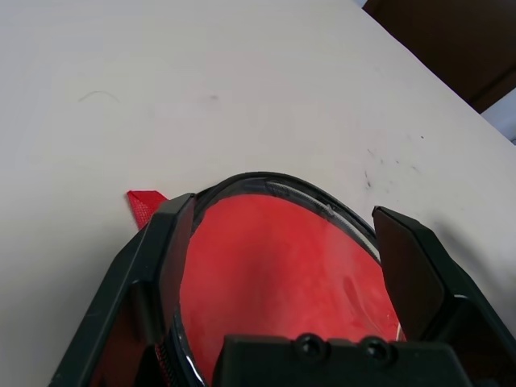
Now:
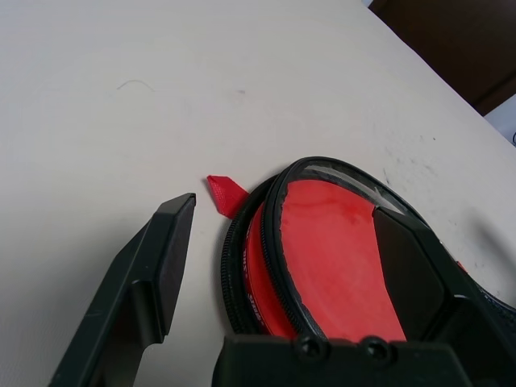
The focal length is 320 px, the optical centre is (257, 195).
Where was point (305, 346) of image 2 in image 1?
on the gripper
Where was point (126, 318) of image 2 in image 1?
on the gripper
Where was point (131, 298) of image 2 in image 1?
on the gripper
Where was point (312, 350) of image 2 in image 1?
on the gripper
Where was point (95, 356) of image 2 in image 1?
on the gripper
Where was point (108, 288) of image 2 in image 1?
on the gripper
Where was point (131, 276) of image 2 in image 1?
on the gripper
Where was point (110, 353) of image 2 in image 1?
on the gripper
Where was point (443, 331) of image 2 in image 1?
on the gripper
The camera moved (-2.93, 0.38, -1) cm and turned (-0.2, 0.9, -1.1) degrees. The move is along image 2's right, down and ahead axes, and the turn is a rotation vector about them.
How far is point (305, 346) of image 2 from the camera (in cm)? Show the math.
In image 1: it moves with the camera, so can't triangulate
Estimated depth ≈ 6.1 cm
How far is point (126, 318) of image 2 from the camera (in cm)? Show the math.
In image 1: it moves with the camera, so can't triangulate
Estimated depth ≈ 7.4 cm
